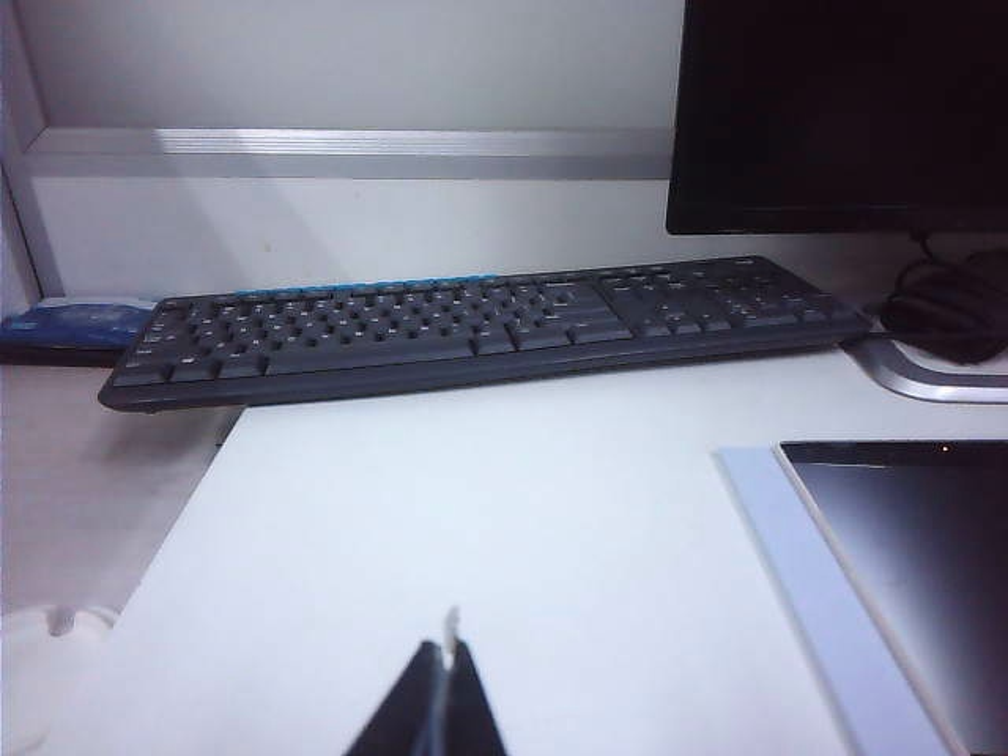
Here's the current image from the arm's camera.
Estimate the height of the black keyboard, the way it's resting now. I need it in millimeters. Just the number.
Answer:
25
